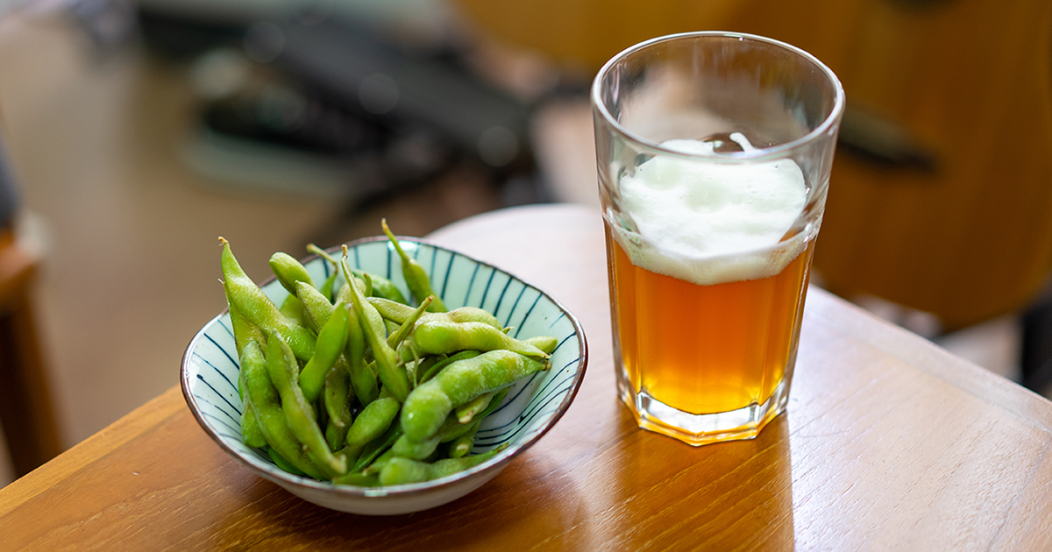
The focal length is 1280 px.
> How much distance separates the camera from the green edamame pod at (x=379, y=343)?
17.3 inches
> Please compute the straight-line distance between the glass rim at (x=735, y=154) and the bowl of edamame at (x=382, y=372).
5.5 inches
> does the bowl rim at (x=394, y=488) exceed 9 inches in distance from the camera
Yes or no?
yes
